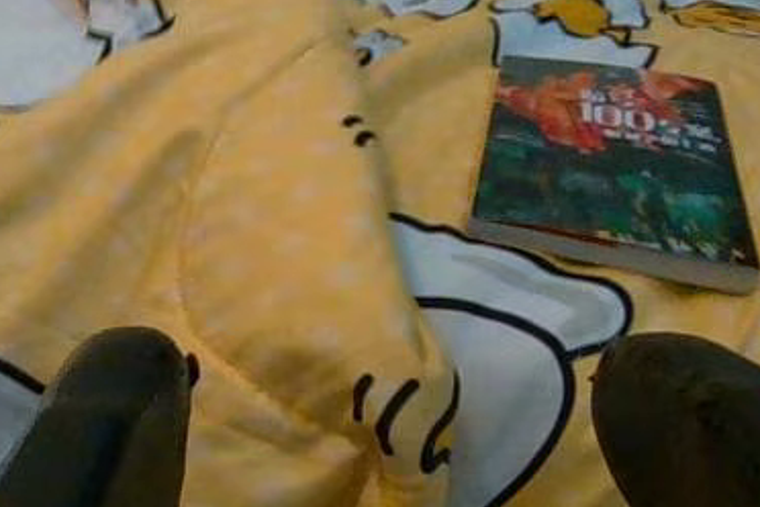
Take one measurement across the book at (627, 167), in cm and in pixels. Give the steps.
Actual span ≈ 13.6 cm
Edge pixels: (487, 139), (739, 190)
Span in pixels = √((739 − 487)² + (190 − 139)²) = 257 px
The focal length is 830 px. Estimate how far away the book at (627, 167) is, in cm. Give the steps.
Depth = focal length × actual span ÷ span in pixels = 830 × 13.6 ÷ 257 = 43.9 cm
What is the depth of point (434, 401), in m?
0.299
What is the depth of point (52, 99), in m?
0.434
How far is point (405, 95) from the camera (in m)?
0.489
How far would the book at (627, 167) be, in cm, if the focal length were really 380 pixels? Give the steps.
Depth = focal length × actual span ÷ span in pixels = 380 × 13.6 ÷ 257 = 20.1 cm
